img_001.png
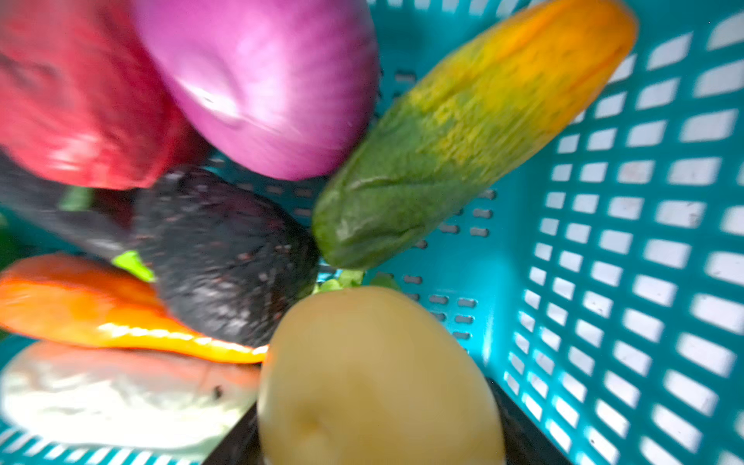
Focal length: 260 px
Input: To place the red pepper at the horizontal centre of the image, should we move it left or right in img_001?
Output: Right
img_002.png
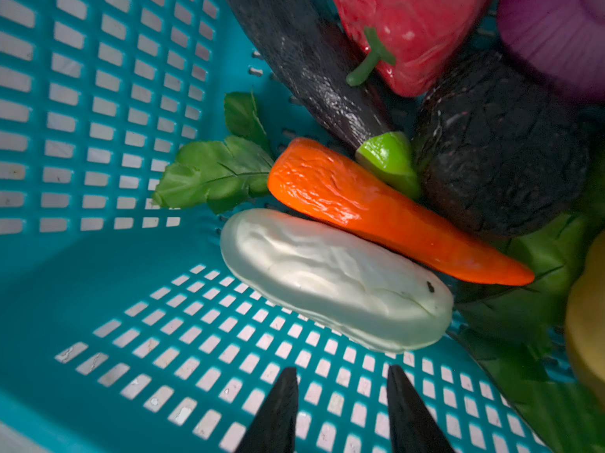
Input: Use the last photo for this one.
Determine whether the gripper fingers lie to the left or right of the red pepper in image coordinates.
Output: Left
